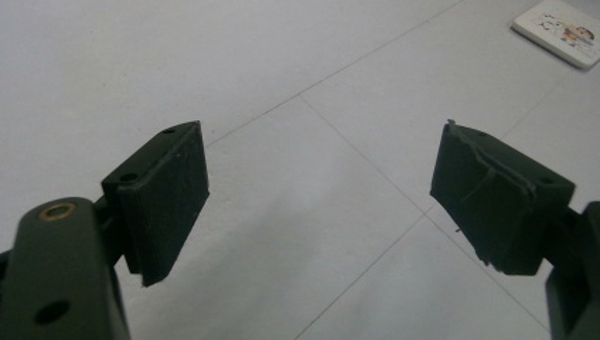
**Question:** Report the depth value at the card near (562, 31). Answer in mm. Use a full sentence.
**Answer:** The distance between the lens and the card near (562, 31) is 209 millimetres.

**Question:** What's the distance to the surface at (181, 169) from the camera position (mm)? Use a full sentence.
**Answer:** The distance from the camera to the surface at (181, 169) is 85 millimetres.

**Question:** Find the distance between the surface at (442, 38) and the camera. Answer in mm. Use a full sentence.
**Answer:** From where the picture was taken, the surface at (442, 38) is about 207 millimetres away.

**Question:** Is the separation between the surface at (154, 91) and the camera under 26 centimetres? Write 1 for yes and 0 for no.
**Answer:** 1

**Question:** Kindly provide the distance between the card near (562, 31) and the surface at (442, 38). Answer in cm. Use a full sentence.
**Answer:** The vector from the card near (562, 31) to the surface at (442, 38) has a length of 8.3 centimetres.

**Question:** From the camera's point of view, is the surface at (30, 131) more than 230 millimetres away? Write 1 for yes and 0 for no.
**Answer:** 0

